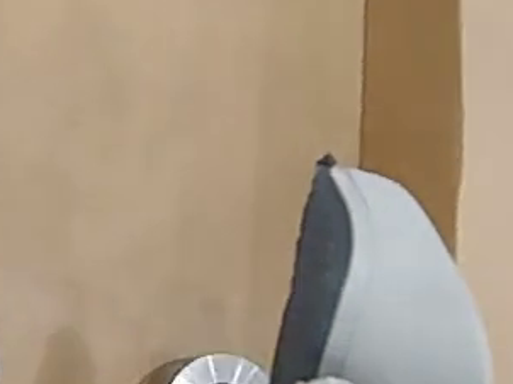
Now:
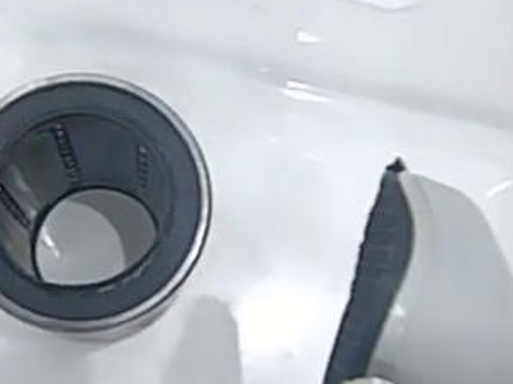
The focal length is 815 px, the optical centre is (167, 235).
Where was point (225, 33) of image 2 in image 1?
out of view
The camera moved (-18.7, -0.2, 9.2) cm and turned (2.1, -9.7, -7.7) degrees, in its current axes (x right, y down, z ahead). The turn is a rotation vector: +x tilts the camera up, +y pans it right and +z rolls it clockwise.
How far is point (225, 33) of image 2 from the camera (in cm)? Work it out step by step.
Match in image 1: out of view, so can't triangulate
Estimated depth: about 22.1 cm
